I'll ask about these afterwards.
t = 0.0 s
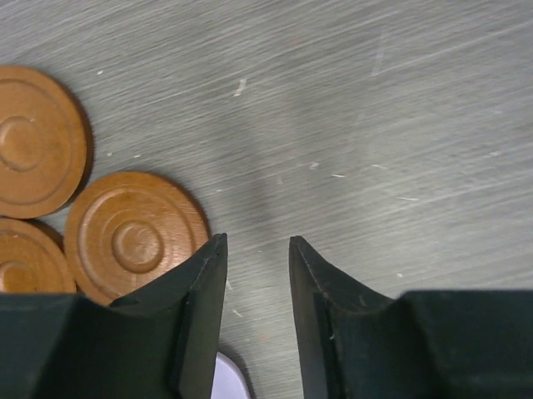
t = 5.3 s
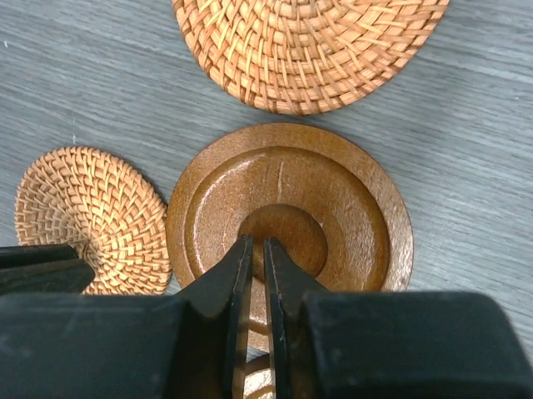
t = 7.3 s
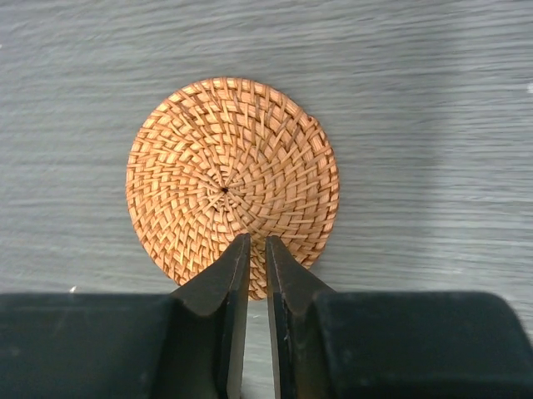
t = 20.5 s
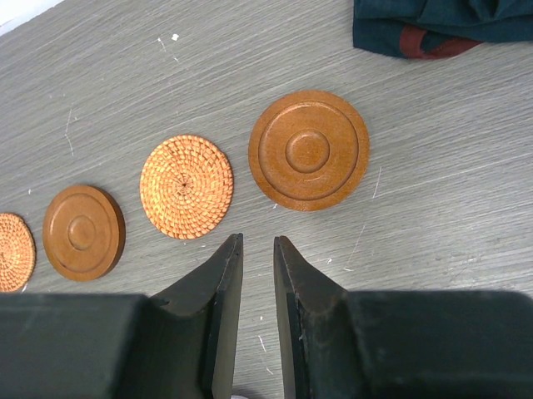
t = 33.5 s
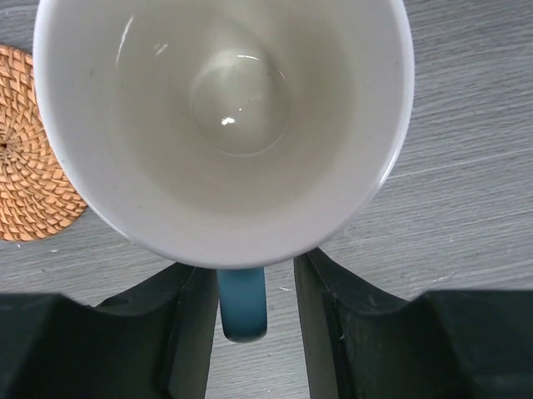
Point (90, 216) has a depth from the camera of 0.192 metres.
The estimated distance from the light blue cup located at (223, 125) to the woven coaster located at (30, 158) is 0.112 metres.
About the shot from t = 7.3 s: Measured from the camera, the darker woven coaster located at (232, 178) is 0.148 metres away.
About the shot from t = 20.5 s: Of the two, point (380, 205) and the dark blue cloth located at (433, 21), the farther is point (380, 205).
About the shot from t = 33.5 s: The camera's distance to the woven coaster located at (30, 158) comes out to 0.179 metres.
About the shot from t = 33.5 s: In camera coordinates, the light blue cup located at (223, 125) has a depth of 0.163 metres.
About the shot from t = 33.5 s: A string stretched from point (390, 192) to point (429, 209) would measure 0.027 metres.
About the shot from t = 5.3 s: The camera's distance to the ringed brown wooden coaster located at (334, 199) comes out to 0.134 metres.
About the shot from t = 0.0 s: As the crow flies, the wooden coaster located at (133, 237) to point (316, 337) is 0.189 metres.
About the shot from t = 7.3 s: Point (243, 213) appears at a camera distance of 0.149 metres.
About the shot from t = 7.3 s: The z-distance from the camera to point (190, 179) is 0.152 metres.
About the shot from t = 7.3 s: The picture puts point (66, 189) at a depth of 0.177 metres.
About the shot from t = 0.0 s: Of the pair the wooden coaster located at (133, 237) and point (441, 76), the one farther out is the wooden coaster located at (133, 237).
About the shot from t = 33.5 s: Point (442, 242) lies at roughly 0.199 metres from the camera.
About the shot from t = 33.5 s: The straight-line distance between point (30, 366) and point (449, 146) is 0.206 metres.
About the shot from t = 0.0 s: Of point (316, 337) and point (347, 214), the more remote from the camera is point (347, 214).
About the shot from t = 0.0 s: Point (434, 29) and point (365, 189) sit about 0.108 metres from each other.
